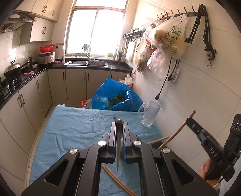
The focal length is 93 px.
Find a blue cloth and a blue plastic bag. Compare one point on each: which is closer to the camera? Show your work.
Blue cloth: at (72, 129), depth ≈ 43.6 cm
Blue plastic bag: at (117, 96), depth ≈ 92.6 cm
Comparison: 43.6 < 92.6
Answer: blue cloth
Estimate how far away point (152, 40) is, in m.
0.497
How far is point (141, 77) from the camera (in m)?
1.113
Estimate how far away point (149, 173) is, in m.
0.045
